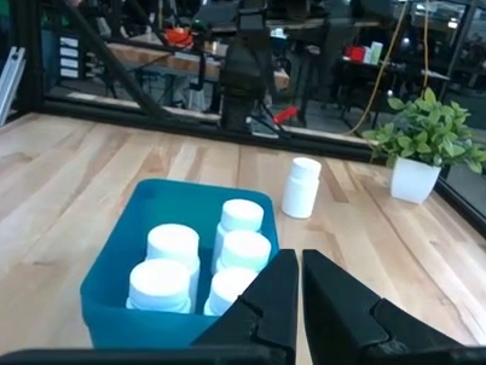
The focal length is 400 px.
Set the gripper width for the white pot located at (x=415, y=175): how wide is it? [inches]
2.4 in
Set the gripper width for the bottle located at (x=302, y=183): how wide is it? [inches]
1.5 in
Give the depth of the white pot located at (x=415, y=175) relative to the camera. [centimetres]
58.6 cm
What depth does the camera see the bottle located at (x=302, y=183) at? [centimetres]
48.1 cm
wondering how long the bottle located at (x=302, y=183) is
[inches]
3.0 in
